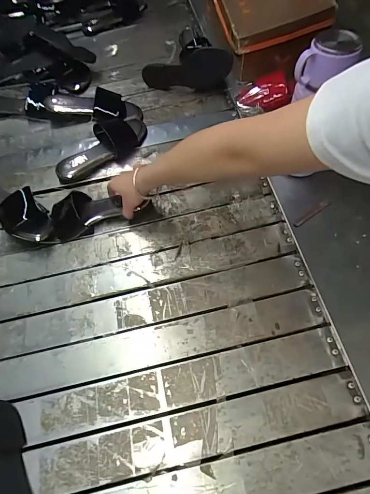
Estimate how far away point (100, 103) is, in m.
0.78
